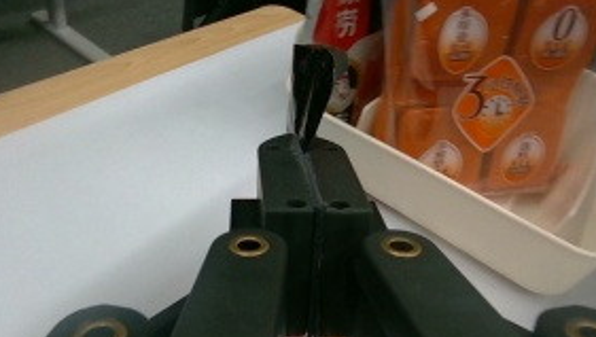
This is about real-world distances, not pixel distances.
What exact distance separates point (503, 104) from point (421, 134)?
2.36 inches

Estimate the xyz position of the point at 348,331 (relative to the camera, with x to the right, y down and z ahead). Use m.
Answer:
(0.010, 0.032, 0.090)

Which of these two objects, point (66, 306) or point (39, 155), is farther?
point (39, 155)

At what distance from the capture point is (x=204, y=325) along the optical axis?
0.058m

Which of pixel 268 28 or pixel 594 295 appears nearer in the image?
pixel 594 295

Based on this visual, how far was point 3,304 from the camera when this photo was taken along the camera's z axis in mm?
215

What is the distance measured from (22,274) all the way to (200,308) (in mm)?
217

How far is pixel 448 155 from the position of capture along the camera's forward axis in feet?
1.012

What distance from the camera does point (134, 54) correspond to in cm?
44.4

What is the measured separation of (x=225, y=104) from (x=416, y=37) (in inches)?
6.78

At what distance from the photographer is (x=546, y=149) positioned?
335 millimetres

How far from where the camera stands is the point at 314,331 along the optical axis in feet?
0.296

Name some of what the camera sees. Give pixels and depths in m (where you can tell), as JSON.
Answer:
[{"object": "cream tray", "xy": [561, 229]}, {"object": "orange bag", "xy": [474, 60], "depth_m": 0.288}]

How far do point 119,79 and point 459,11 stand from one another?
27.6 cm

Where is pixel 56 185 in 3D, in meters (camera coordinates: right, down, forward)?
(-0.153, 0.011, 0.280)

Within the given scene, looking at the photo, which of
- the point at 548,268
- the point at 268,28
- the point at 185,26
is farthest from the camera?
the point at 185,26

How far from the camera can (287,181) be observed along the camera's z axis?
97mm

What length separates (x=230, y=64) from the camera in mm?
436
